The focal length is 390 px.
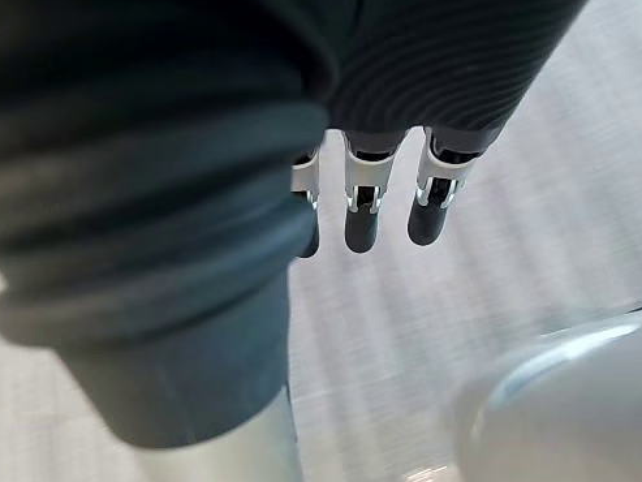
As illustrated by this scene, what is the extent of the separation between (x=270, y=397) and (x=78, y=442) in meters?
0.796

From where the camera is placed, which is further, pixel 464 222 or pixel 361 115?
pixel 464 222

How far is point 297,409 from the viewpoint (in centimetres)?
55.5

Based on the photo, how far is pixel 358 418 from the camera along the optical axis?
1.720 feet

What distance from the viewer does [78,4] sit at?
0.040 meters

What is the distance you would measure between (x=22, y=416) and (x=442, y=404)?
0.761m

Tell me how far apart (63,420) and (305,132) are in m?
0.843

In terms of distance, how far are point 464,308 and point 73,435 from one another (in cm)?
69.4

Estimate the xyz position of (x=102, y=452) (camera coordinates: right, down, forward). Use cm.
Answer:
(-37.0, 35.8, 64.1)

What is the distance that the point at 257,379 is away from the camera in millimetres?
60

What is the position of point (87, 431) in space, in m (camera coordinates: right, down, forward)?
(-0.403, 0.331, 0.661)

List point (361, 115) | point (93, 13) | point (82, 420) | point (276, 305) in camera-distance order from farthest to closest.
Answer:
point (82, 420) > point (361, 115) > point (276, 305) > point (93, 13)

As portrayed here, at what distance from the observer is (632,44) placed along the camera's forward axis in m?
0.557

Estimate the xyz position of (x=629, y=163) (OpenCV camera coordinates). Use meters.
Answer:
(0.404, -0.101, 0.514)

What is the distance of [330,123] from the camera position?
0.092 metres

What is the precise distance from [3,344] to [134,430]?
0.964 metres

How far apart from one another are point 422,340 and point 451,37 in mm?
504

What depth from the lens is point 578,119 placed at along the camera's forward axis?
0.551m

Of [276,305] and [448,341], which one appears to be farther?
[448,341]

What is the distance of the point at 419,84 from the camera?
82 mm

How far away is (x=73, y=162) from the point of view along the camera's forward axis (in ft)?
0.149

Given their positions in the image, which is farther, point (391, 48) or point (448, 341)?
point (448, 341)

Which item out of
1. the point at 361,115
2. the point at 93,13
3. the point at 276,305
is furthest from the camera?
the point at 361,115
